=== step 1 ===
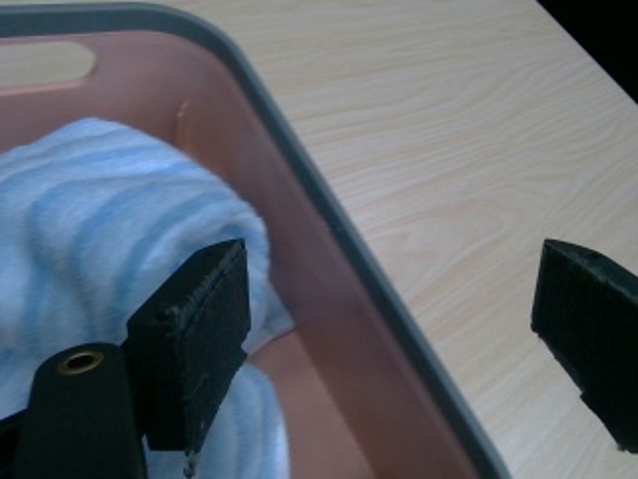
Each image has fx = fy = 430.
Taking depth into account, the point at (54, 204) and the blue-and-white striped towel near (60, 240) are 1.3 centimetres apart.
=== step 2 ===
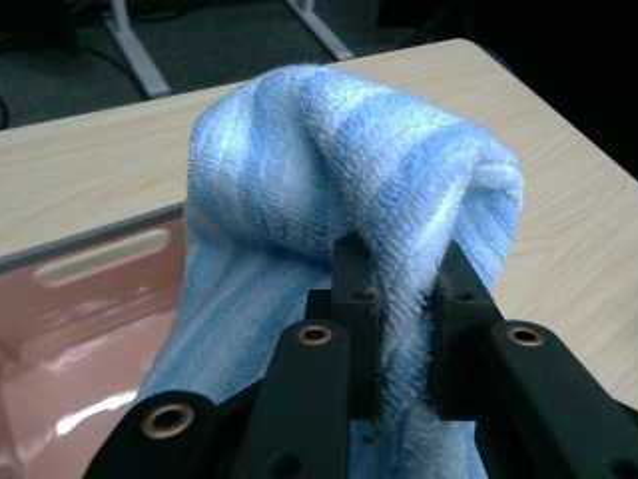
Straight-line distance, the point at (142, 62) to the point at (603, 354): 161.3 centimetres.
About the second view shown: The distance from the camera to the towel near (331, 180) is 10.7 centimetres.
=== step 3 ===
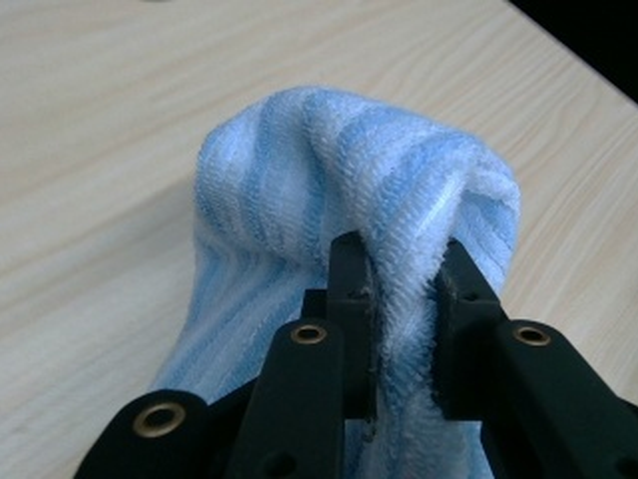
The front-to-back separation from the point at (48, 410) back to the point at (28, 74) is 7.2 centimetres.
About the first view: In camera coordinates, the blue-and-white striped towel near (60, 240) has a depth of 14.4 centimetres.
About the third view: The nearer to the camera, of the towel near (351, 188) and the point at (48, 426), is the towel near (351, 188).
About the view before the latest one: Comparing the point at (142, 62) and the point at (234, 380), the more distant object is the point at (142, 62).
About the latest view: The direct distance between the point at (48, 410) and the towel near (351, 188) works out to 15.4 centimetres.
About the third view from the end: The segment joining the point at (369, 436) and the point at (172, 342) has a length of 16.5 centimetres.
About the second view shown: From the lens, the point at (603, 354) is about 38.7 centimetres away.
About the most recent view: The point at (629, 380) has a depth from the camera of 21.6 centimetres.
